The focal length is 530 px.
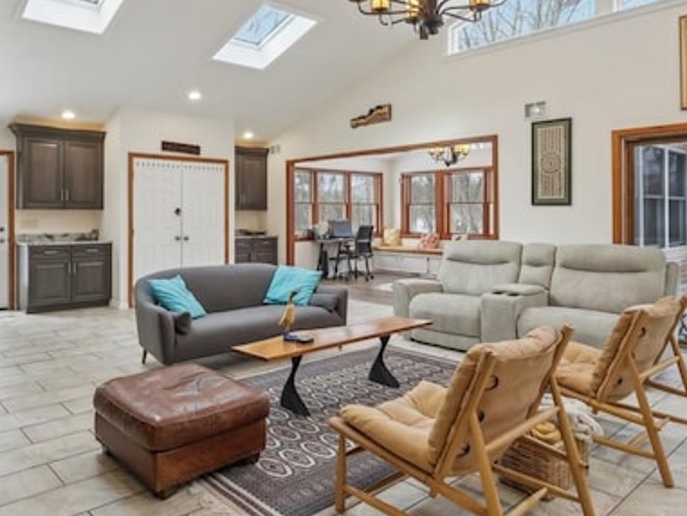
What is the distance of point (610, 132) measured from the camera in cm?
515

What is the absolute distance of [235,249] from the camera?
8.64 m

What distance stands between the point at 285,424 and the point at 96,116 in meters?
5.65

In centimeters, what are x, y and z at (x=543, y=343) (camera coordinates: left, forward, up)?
(-73, 200, -31)

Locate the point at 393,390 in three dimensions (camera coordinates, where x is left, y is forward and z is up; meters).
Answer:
(-0.36, 3.94, -0.95)

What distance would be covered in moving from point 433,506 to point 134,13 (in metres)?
5.08

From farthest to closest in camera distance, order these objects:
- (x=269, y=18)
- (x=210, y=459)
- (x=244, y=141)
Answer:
(x=244, y=141), (x=269, y=18), (x=210, y=459)

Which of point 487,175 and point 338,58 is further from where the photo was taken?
point 487,175

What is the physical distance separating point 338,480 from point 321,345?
3.92 feet

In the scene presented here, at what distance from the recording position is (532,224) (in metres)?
5.81

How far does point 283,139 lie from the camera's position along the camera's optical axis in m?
8.85

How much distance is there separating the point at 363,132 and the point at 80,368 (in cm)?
479

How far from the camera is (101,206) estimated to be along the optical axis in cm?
742

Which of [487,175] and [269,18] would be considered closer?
[269,18]

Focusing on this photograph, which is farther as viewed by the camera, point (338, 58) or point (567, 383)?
point (338, 58)

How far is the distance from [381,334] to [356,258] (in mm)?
6890

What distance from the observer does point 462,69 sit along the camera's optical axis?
20.6 ft

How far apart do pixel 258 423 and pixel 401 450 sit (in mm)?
1003

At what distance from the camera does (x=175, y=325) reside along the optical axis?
4105mm

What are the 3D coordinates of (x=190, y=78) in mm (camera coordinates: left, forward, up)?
(1931, 6541, 2265)

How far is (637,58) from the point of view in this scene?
194 inches

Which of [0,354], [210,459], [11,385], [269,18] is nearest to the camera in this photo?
[210,459]

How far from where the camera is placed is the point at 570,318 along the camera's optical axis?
14.3 ft
